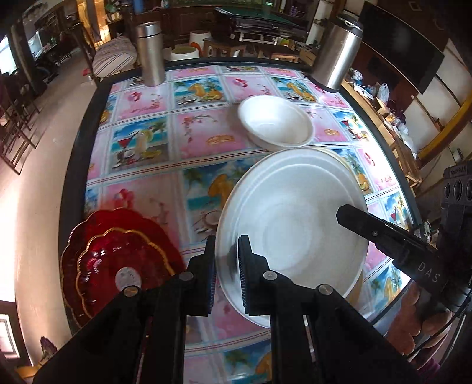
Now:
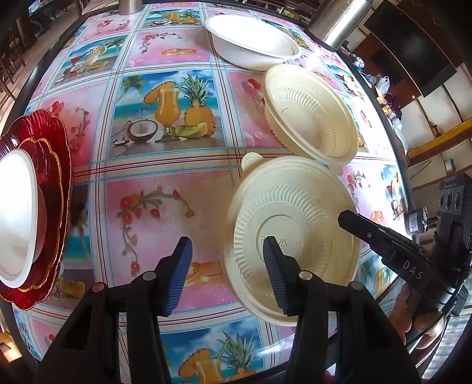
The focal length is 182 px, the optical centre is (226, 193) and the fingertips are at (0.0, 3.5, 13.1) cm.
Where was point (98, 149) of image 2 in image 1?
[185, 235]
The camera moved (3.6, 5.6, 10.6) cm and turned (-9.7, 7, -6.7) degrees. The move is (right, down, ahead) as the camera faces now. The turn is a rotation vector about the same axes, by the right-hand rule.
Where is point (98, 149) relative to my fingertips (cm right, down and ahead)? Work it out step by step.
In image 1: (185, 235)
Lens distortion: too large to triangulate
Depth ~ 15.3 cm
Right of the camera ~ -13.5 cm
Down from the camera ~ -4.6 cm
From the fingertips = (right, down, depth) - fingertips = (-13.5, -4.6, 15.3) - (0.0, 3.5, 13.1) = (-13.5, -8.1, 2.2) cm
Between the fingers? no
